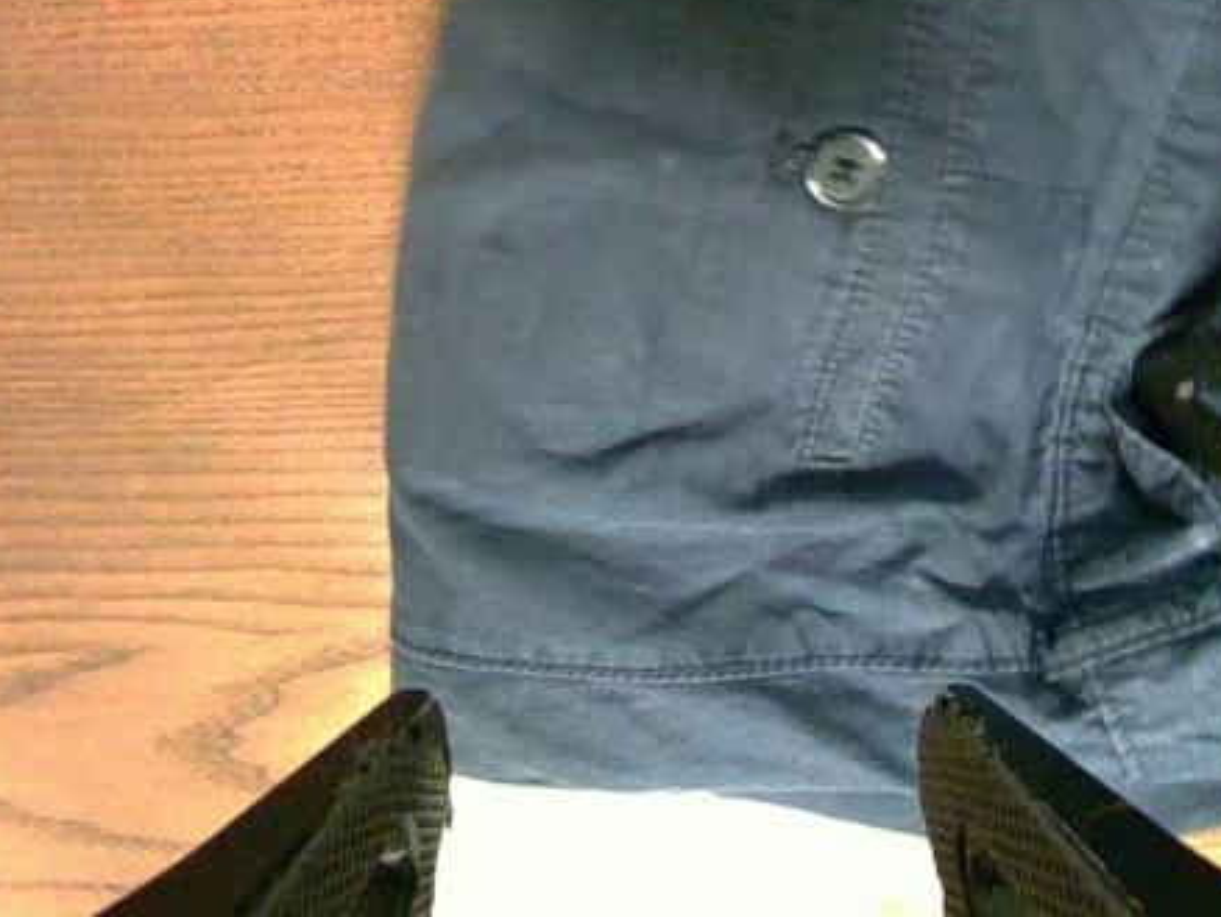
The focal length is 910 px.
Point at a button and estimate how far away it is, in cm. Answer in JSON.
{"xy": [843, 174], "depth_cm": 21.8}
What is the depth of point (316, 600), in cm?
25.5
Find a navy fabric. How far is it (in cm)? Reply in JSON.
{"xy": [795, 497], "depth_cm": 24.0}
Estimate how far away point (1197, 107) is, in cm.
22.0
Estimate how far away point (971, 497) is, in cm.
24.4
